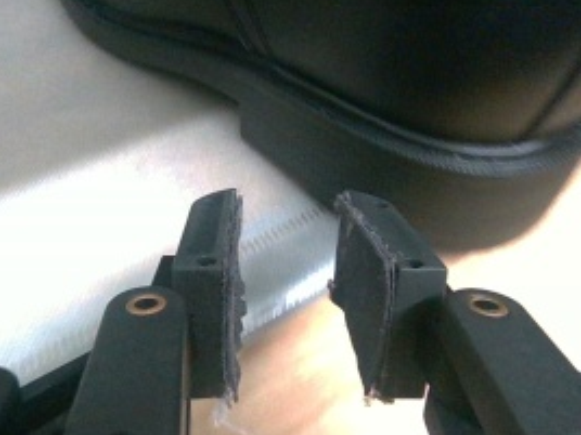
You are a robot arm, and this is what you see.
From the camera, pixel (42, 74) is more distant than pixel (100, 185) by 1.0 inches.
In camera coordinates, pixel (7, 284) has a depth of 5.1 inches.
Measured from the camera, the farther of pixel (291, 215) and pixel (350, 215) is pixel (291, 215).
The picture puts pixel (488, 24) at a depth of 4.2 inches.
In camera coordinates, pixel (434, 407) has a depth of 3.0 inches.
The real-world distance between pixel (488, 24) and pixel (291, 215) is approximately 3.1 inches.
